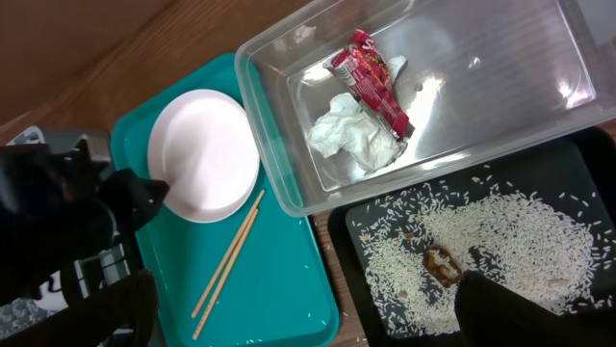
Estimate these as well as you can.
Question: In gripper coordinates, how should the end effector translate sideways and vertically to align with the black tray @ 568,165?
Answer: 253 millimetres right / 47 millimetres down

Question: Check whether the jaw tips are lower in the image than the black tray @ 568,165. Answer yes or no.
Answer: yes

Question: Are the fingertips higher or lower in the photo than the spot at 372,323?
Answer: higher

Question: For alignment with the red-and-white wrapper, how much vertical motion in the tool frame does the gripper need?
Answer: 33 millimetres up

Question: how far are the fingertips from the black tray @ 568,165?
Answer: 329 millimetres

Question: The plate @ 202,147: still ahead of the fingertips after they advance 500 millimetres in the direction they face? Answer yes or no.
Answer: no

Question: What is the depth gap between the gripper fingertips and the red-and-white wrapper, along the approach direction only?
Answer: 293 millimetres

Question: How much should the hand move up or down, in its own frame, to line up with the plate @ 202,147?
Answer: 89 millimetres down

